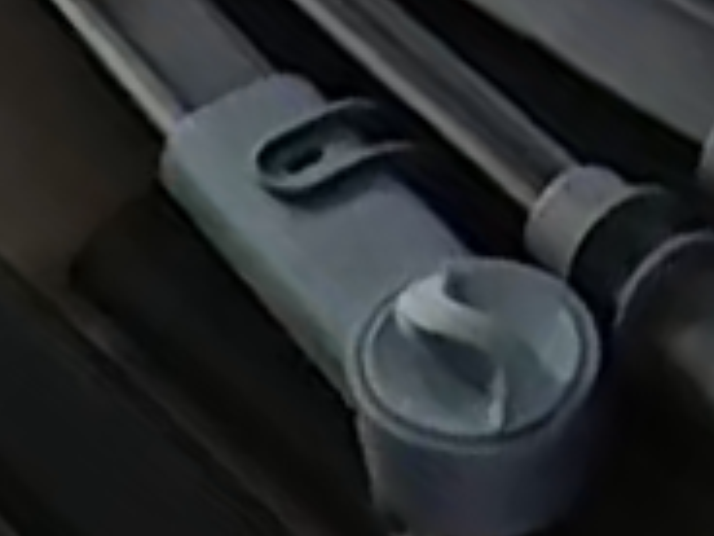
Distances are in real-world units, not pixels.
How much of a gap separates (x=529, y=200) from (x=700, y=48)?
72 millimetres

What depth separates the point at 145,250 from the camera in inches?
27.95

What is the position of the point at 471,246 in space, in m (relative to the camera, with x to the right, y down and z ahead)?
(0.032, -0.006, 0.638)

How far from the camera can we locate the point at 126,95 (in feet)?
2.346

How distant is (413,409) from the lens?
592 millimetres

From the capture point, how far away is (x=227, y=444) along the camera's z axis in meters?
0.686

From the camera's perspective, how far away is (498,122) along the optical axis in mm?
673

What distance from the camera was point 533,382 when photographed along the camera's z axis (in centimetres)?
59.2

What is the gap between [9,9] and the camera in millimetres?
753

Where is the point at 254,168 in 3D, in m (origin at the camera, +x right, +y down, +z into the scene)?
(-0.029, -0.028, 0.661)

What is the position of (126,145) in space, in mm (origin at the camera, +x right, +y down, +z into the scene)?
(-71, -38, 717)

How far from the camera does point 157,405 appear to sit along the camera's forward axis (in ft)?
2.245

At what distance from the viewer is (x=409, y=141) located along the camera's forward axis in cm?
67.4

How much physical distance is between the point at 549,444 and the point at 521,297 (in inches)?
1.68
